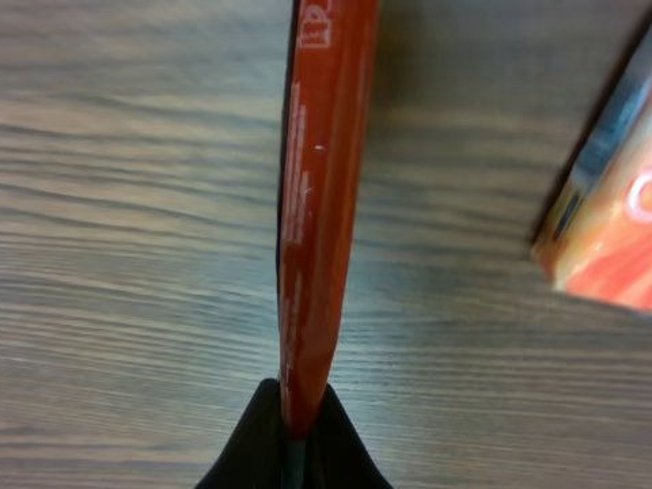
Out of the surface at (550, 25) and the surface at (524, 228), closest to the camera is the surface at (550, 25).
The camera sees the surface at (414, 348) at a depth of 16.6 cm.
The 3D distance between the surface at (414, 348) and the surface at (524, 228) comes to 5.8 cm.
Of the two, the surface at (177, 314) and the surface at (2, 467), the farther is the surface at (2, 467).
The z-distance from the camera to the surface at (556, 303) is 15.2 cm.
The camera is separated from the surface at (166, 169) by 14.0 cm.
The surface at (177, 314) lies at a distance from the surface at (2, 467) of about 16.6 cm.
